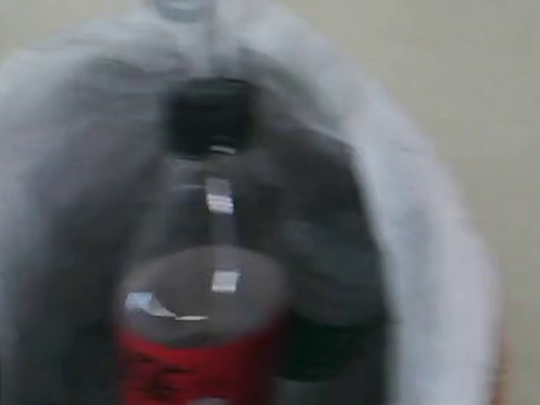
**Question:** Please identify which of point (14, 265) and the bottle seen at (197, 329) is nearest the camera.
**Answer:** bottle seen at (197, 329)

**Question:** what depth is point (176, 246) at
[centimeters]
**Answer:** 28.7

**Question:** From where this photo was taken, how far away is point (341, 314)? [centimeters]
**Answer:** 29.1

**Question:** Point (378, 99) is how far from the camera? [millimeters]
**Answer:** 204

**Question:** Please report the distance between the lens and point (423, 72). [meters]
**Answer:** 0.481

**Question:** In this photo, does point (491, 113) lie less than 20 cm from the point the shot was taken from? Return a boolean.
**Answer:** false

